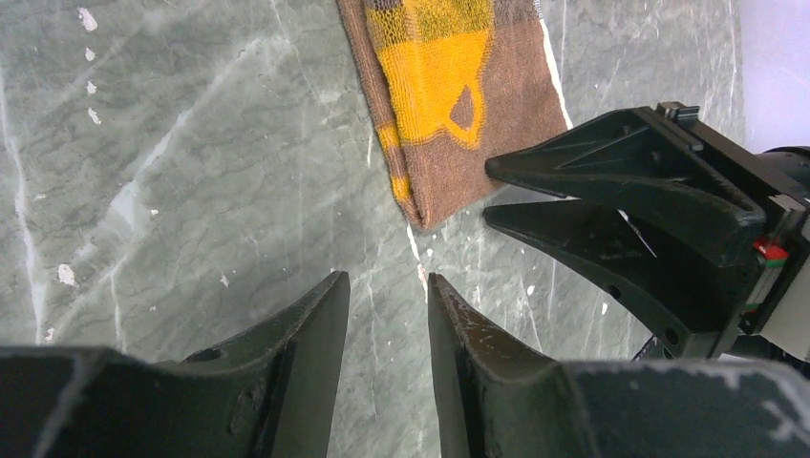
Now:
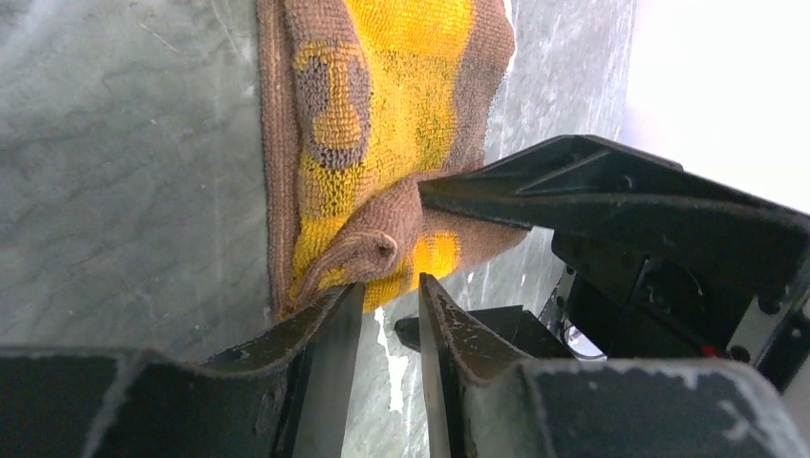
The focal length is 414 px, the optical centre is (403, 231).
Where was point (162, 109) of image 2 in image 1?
[271, 130]
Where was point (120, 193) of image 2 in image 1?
[245, 176]
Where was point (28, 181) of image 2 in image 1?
[203, 164]
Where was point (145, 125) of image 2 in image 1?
[261, 139]
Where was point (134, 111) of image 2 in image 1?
[256, 130]
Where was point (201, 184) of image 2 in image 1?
[291, 176]
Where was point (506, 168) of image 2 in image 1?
moved
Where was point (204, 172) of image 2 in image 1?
[294, 169]
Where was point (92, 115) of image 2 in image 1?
[235, 132]
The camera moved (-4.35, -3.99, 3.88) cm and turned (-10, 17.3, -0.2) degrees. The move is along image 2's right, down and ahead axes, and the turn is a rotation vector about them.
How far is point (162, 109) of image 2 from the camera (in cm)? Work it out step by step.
In image 1: (271, 130)
Lens distortion: small
With the camera's turn undone = (271, 130) rotated by (10, -17.3, 0.2) degrees = (98, 23)
Disparity in y = 23 − 109 = -86 px
Pixels from centre = 23 − 231 = -208 px
Depth = (focal length × move down − pixels from centre × move ahead) ÷ disparity = (414 × (-3.99) − (-208) × 3.88) ÷ (-86) = (-1651.86 − (-807.04)) ÷ (-86) = -844.82 ÷ (-86) = 9.8 cm
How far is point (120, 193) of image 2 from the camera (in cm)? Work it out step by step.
In image 1: (245, 176)
Lens distortion: small
With the camera's turn undone = (245, 176) rotated by (10, -17.3, 0.2) degrees = (65, 80)
Disparity in y = 80 − 193 = -113 px
Pixels from centre = 80 − 231 = -151 px
Depth = (focal length × move down − pixels from centre × move ahead) ÷ disparity = (414 × (-3.99) − (-151) × 3.88) ÷ (-113) = (-1651.86 − (-585.88)) ÷ (-113) = -1065.98 ÷ (-113) = 9.4 cm
